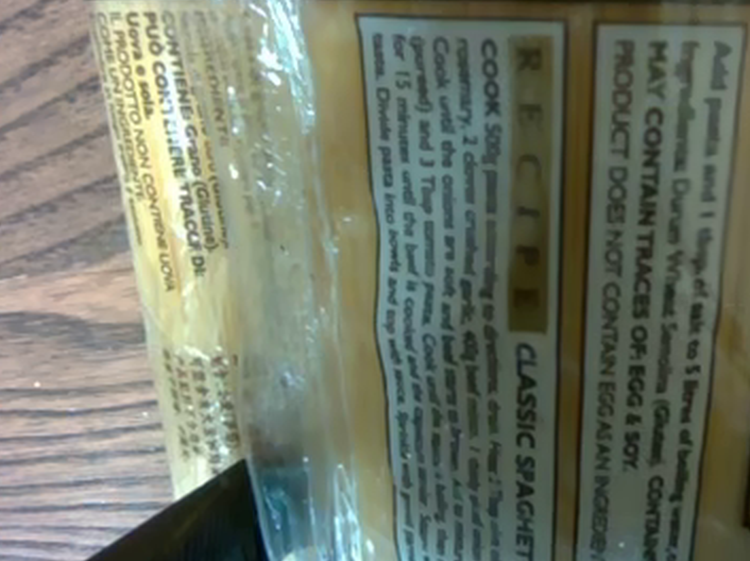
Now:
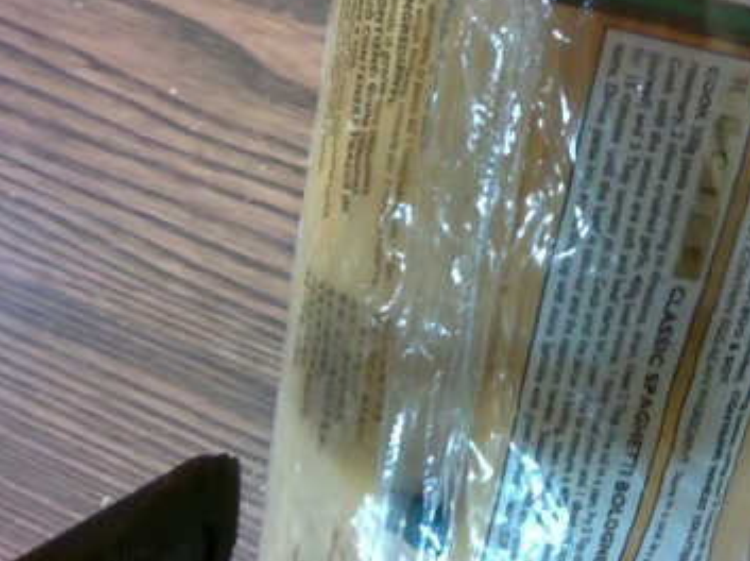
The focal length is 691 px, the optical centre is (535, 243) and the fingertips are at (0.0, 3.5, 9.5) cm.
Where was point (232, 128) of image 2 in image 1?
[101, 392]
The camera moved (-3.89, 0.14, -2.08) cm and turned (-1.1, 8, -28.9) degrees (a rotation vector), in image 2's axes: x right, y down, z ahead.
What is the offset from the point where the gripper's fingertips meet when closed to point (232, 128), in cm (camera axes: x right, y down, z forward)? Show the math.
In image 1: (101, 392)
Lens distortion: small
Without the rotation = (101, 392) rotated by (1.1, -8, 28.9) degrees = (-61, 116)
Shift in x = -61 - 232 = -293 px
Pixels from centre = -61 - 535 = -596 px
Depth = (focal length * move right - pixels from centre * move ahead) / shift = (691 * (-3.89) - (-596) * (-2.08)) / (-293) = (-2687.99 - 1239.68) / (-293) = -3927.67 / (-293) = 13.4 cm
Right of the camera = (x - centre x) * depth / focal length = (232 - 535) * 13.4 / 691 = -5.9 cm
Down from the camera = (y - centre y) * depth / focal length = (128 - 243) * 13.4 / 691 = -2.2 cm
From the fingertips = (right, down, depth) - fingertips = (-5.9, -2.2, 13.4) - (0.0, 3.5, 9.5) = (-5.9, -5.7, 3.9) cm
Is that point where the fingertips would close? no
